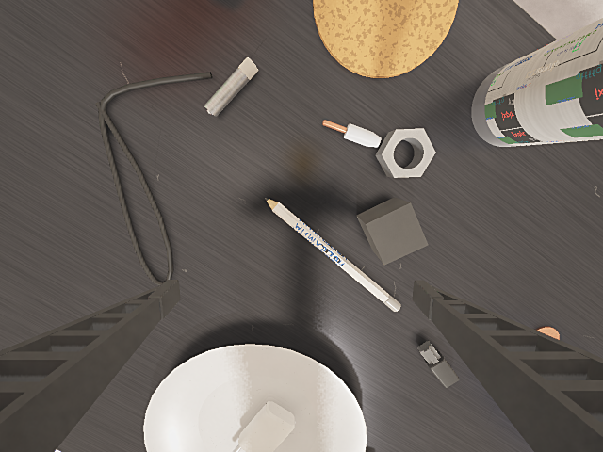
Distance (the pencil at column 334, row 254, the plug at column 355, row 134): 0.09 m
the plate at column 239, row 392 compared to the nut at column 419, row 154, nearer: the nut
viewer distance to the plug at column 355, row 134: 0.19 m
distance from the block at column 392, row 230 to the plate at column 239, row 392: 0.20 m
